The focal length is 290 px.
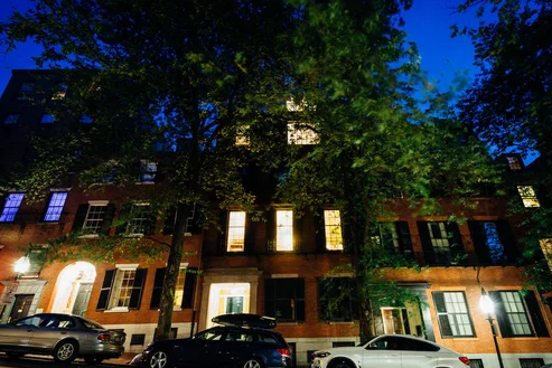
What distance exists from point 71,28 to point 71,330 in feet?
32.5

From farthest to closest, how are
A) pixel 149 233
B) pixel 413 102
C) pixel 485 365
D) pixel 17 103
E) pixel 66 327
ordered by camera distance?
pixel 17 103, pixel 149 233, pixel 485 365, pixel 66 327, pixel 413 102

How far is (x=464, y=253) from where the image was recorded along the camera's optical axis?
1507 cm

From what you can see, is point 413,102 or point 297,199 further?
point 297,199

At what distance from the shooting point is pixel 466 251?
15.1m

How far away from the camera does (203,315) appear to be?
14.2 m

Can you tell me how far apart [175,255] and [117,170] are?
15.7ft

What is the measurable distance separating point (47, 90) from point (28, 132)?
16.3 feet

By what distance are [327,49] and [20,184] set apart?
550 inches

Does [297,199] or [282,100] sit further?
[297,199]

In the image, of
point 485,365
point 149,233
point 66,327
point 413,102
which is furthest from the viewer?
point 149,233

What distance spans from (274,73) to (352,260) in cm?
851

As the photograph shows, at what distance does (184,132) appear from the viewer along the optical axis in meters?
13.3

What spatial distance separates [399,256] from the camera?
11.2 m

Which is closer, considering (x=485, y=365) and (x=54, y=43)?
(x=54, y=43)

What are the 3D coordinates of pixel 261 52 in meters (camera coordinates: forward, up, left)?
(11.70, 5.19, 0.53)

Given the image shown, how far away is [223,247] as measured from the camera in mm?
15832

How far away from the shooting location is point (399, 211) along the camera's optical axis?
53.5 feet

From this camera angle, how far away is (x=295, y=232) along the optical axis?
15.9 meters

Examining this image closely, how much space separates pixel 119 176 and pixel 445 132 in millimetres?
12380

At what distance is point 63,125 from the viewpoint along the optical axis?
23.3m

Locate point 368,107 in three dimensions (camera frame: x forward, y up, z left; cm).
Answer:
(609, 160, -198)

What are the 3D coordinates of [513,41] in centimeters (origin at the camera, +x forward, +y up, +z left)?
(826, 414, -695)
